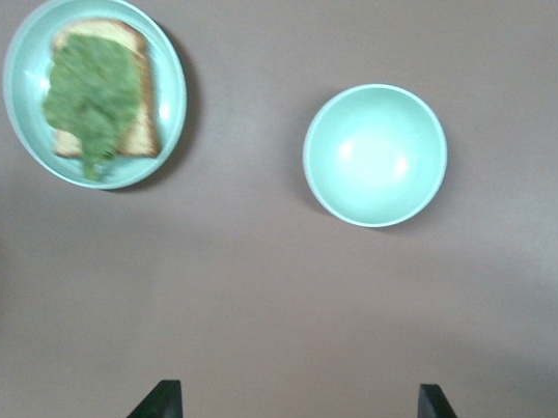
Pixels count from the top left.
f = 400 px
true width of the green bowl (mm) = 137
the green bowl distance to camera (mm) = 431
the green plate distance from lens (mm) = 443
